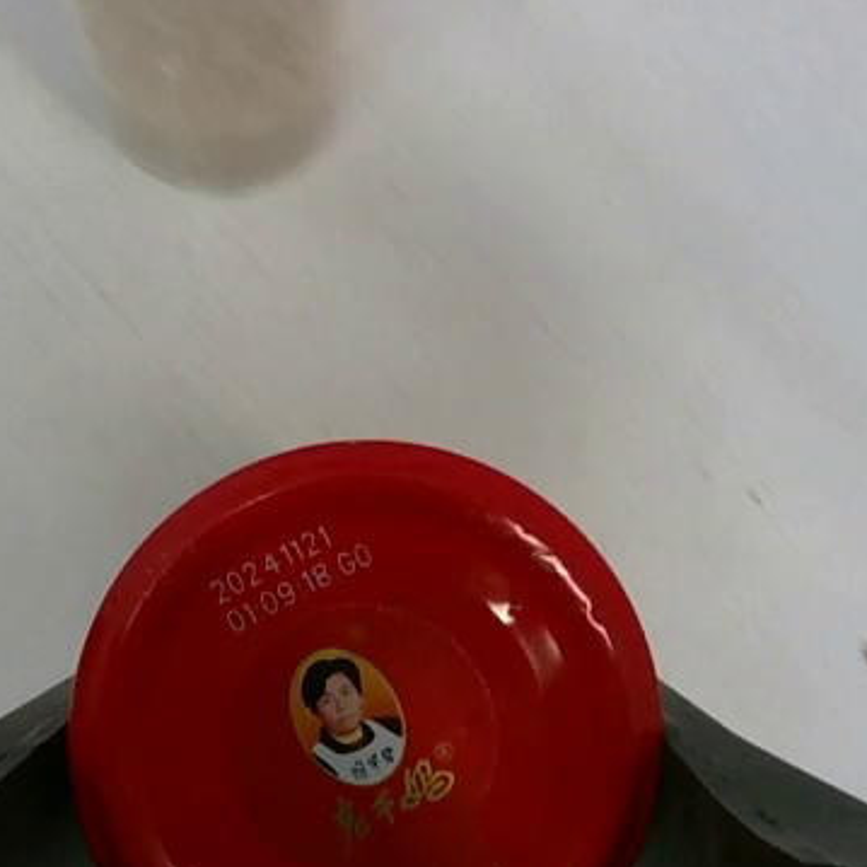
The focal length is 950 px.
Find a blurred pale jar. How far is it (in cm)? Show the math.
Pixel: (206, 71)
Opposite edges: (95, 83), (336, 83)
Size in the image = 336 - 95 = 241 px
Real size ≈ 6.0 cm
Distance from the camera = focal length × real size / size in the image = 950 × 6.0 / 241 = 23.7 cm
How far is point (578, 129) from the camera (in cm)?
25.2
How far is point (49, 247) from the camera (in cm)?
23.0
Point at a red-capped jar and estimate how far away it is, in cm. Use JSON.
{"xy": [368, 735], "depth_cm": 9.9}
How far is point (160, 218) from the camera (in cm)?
23.4
